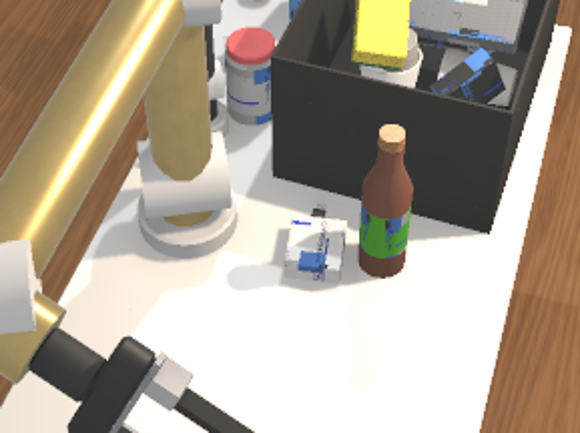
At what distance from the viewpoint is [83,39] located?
8.892 ft

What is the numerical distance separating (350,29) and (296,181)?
0.328m

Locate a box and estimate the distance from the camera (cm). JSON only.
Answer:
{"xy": [464, 7], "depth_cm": 158.0}

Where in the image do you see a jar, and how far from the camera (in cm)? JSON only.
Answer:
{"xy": [249, 75], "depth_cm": 159.0}

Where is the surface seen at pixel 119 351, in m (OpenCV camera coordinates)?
(-0.142, 0.113, 0.980)

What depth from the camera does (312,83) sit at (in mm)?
1450

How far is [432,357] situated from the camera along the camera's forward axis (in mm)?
1420

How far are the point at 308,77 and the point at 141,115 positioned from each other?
115.5 cm

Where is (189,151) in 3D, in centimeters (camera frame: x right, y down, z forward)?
(-12.0, -7.8, 139.9)

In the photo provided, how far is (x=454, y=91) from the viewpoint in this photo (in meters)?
1.519

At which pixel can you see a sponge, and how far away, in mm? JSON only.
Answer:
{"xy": [380, 27], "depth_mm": 1528}

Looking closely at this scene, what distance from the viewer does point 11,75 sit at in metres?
2.630

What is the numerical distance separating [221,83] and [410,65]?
0.255 meters

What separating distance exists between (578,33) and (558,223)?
1.921ft

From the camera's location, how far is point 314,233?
150.7 cm

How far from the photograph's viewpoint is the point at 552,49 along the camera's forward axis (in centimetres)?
177.6

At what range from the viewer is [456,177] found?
4.873 feet
